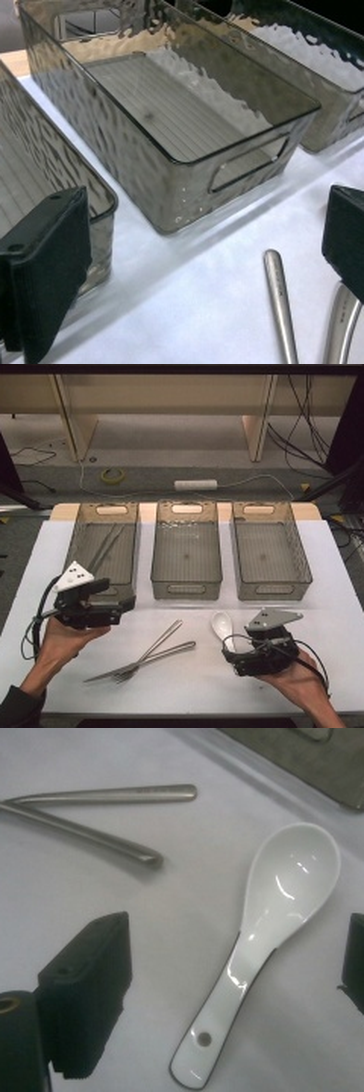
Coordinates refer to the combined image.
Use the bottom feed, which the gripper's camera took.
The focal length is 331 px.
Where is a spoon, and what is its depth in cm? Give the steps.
Pixel: (281, 903)
Endpoints: (173, 1055), (322, 829)
Span in the image = √((322 - 173)² + (1055 - 829)²) = 271 px
Real span ≈ 12.9 cm
Depth = focal length × real span / span in the image = 331 × 12.9 / 271 = 15.8 cm
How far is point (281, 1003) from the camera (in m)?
0.152
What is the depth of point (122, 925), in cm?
9.2
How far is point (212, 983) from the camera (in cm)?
15.7
